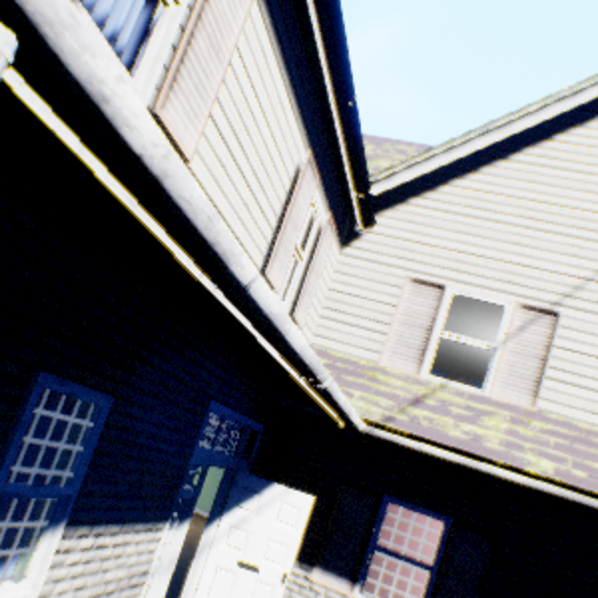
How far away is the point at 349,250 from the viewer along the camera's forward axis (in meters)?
11.3

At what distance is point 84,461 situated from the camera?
468 centimetres

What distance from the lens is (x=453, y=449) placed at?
28.7ft

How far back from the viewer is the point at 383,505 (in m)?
9.83

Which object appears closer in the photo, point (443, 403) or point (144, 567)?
point (144, 567)

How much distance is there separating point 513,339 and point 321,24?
5.86 m

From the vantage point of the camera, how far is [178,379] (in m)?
6.08

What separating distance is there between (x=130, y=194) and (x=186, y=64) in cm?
271

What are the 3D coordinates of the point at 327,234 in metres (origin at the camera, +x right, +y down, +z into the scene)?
(0.38, -0.93, 9.63)

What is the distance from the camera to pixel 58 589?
191 inches

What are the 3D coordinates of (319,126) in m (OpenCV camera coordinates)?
(0.22, -2.17, 8.35)

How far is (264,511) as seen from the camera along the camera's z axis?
849cm

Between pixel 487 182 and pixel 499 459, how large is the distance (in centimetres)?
482

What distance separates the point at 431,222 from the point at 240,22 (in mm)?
6570

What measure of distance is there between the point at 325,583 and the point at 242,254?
8.18m

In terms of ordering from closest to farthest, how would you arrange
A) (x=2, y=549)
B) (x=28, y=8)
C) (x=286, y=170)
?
(x=28, y=8), (x=2, y=549), (x=286, y=170)

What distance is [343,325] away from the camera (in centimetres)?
1085

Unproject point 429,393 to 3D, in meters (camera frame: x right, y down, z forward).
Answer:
(1.95, 1.48, 9.94)

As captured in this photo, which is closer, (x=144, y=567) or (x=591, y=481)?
(x=144, y=567)

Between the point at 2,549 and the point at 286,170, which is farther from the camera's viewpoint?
the point at 286,170

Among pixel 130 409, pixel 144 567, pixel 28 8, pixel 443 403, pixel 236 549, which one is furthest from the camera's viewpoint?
pixel 443 403

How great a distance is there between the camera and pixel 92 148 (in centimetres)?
190

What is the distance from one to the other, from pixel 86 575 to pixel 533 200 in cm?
893
